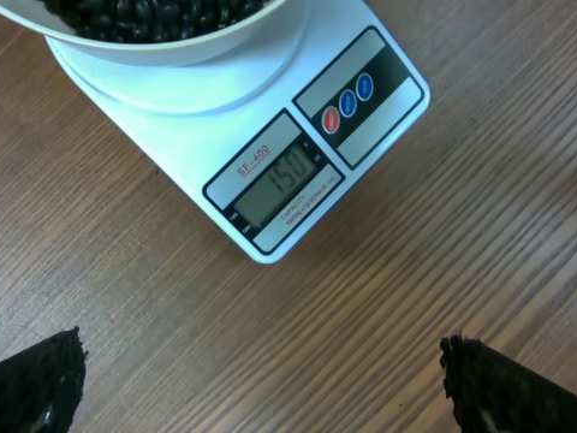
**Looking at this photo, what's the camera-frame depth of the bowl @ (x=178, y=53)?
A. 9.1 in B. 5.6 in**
B

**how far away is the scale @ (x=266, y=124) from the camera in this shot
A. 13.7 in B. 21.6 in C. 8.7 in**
C

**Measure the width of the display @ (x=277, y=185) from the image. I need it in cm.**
2.1 cm

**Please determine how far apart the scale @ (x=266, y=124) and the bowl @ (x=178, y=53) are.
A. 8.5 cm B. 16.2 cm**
A

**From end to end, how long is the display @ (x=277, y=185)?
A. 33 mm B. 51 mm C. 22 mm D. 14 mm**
B

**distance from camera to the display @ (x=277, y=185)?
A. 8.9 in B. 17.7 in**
A

